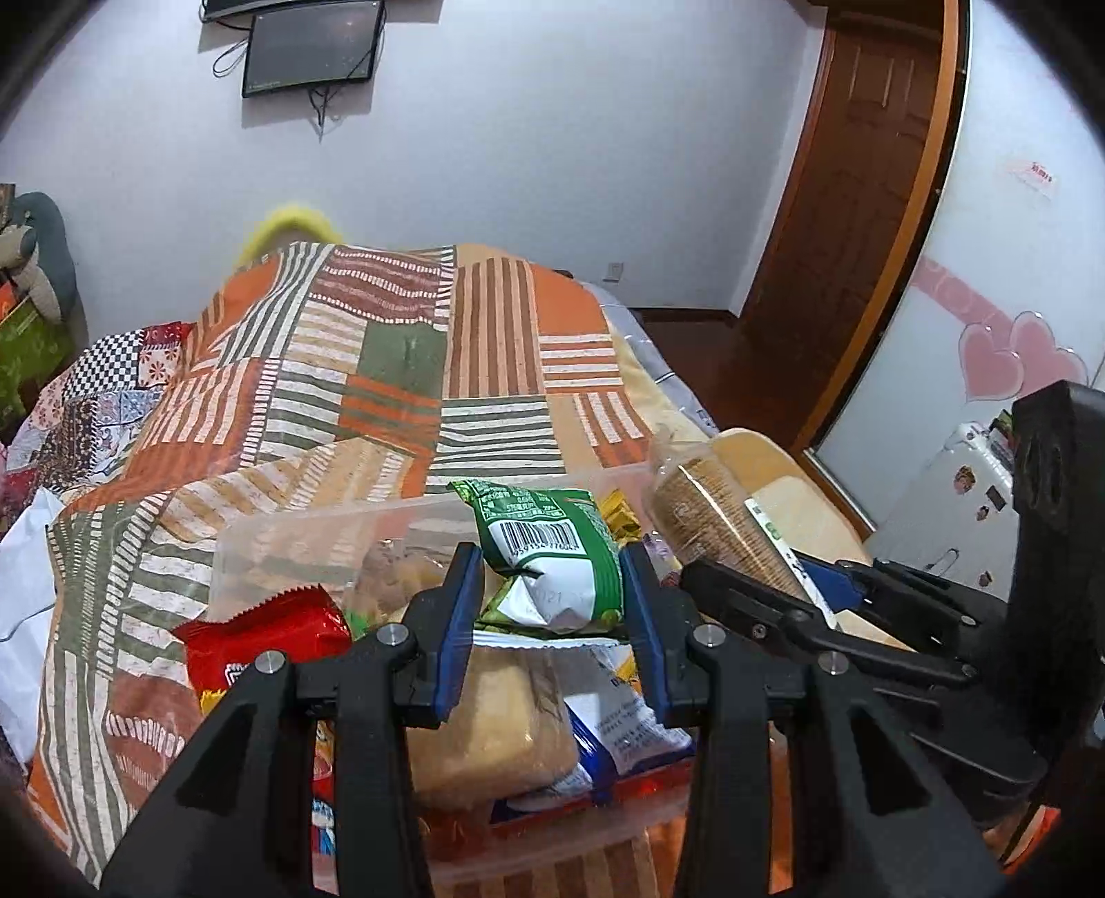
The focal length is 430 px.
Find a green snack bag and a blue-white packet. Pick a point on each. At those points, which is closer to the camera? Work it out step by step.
Green snack bag: at (546, 553), depth ~ 10.7 cm
Blue-white packet: at (622, 712), depth ~ 13.6 cm
Comparison: 10.7 < 13.6
Closer to the camera: green snack bag
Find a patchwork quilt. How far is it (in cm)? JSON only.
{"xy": [387, 387], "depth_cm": 44.9}
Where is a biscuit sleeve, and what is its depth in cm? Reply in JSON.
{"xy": [698, 512], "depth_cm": 14.2}
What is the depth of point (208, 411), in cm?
33.2
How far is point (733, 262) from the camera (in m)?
1.96
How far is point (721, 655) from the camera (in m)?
0.07
